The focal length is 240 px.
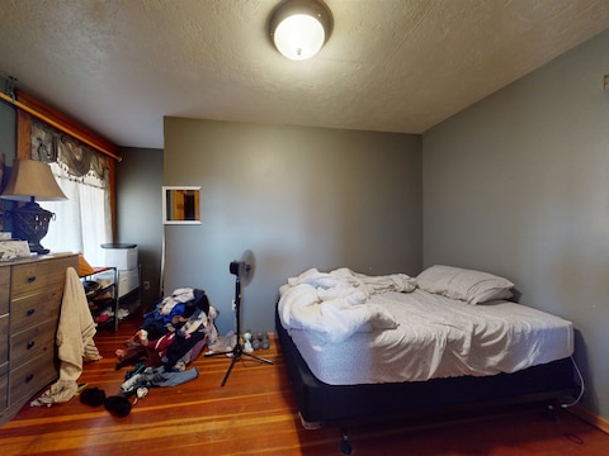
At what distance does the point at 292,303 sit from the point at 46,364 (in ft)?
6.21

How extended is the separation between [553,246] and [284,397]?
88.3 inches

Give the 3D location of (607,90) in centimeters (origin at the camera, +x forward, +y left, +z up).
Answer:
(171, -183, 84)

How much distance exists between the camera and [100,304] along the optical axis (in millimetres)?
2486

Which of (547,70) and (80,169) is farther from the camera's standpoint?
(80,169)

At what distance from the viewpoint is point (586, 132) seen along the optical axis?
5.89 feet

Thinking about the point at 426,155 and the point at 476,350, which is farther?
the point at 426,155

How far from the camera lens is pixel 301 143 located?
111 inches

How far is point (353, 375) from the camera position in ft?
4.47

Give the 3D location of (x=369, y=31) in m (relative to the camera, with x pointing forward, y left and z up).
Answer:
(1.52, -0.37, 1.20)

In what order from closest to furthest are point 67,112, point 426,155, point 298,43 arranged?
point 298,43 → point 67,112 → point 426,155

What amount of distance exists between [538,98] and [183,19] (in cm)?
257

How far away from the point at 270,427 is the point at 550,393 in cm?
179

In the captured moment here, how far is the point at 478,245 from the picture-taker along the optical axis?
8.24 ft

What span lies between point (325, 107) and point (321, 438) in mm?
2641

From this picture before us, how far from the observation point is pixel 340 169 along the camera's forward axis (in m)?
2.95

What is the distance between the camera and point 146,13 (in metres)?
1.27

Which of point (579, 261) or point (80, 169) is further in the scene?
point (80, 169)

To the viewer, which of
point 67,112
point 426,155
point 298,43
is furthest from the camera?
point 426,155

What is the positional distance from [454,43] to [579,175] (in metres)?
1.21

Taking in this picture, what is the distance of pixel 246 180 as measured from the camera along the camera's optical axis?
8.78 ft

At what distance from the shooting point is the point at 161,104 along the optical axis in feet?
7.27

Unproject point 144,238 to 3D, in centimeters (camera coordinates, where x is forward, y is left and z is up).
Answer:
(336, 243, -16)
